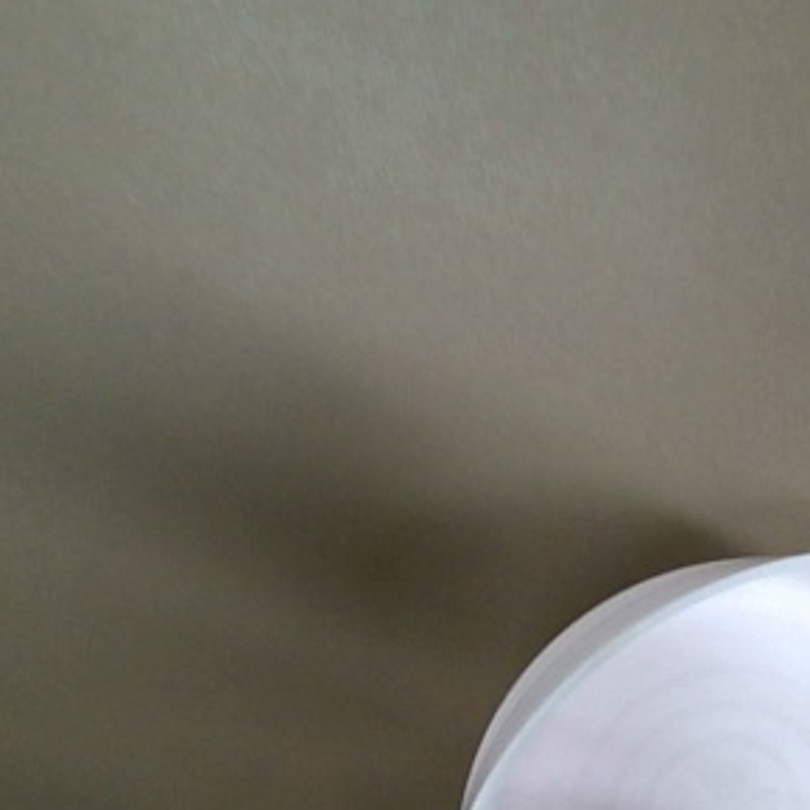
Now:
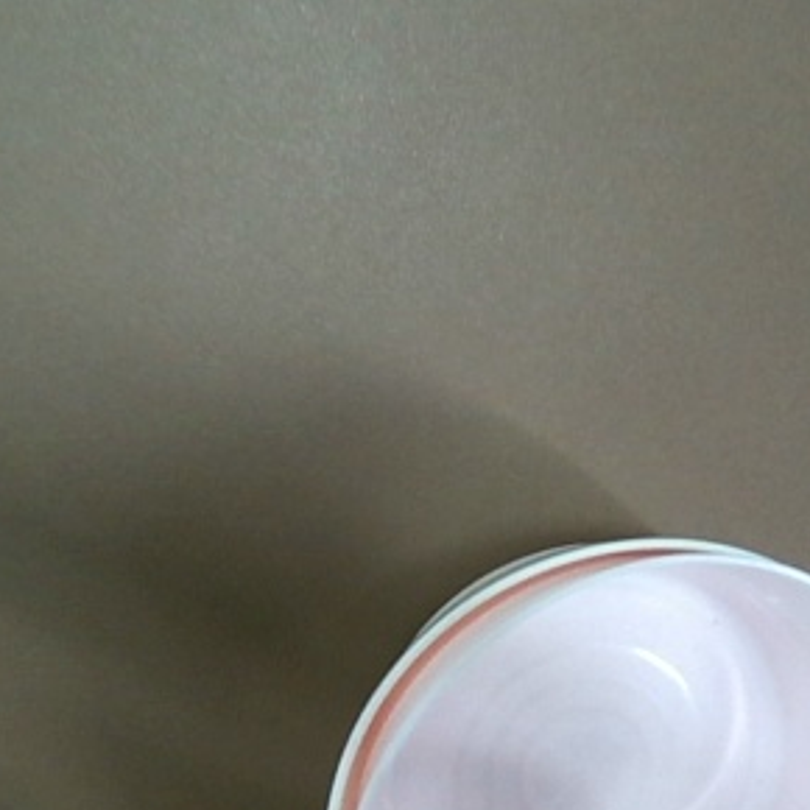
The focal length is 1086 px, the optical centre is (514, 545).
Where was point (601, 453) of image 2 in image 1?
out of view
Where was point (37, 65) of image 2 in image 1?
[440, 301]
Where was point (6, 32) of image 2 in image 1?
[417, 281]
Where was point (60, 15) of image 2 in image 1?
[453, 262]
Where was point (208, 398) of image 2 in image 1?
[582, 520]
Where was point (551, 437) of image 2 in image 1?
out of view
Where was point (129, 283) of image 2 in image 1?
[518, 445]
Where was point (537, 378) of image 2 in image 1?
out of view
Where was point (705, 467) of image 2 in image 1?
out of view
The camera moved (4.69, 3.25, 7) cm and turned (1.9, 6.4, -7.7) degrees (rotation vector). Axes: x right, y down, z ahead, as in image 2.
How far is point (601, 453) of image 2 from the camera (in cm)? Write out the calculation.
Match in image 1: out of view, so can't triangulate
Depth by eye ~ 23.1 cm
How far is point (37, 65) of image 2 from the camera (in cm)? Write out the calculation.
Match in image 1: (440, 301)
Lens distortion: small
With the camera's turn undone = (440, 301) rotated by (-1.9, -6.4, 7.7) degrees = (349, 320)
Shift in x = 349 - 37 = 312 px
Pixels from centre = 349 - 514 = -165 px
Depth = (focal length * move right - pixels from centre * move ahead) / shift = (1086 * 4.69 - (-165) * 7) / 312 = (5093.34 - (-1155)) / 312 = 6248.34 / 312 = 20.0 cm
